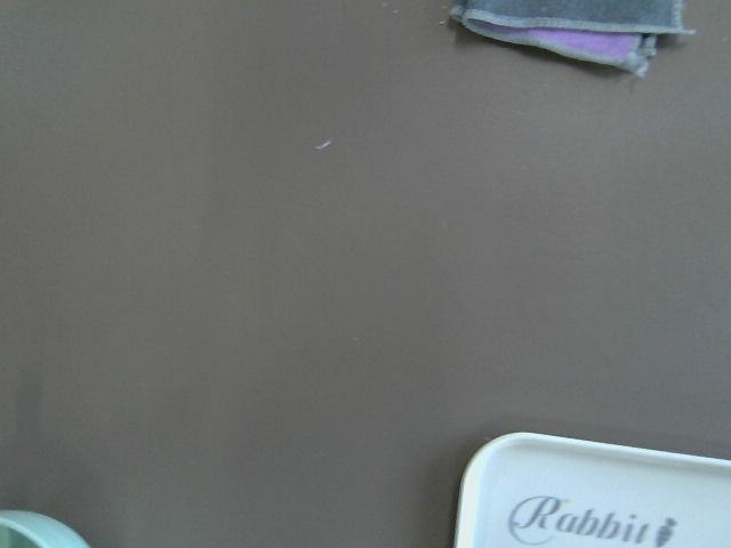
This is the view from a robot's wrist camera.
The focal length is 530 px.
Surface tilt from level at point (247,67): 0°
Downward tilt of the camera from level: 80°
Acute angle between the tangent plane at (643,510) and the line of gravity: 89°
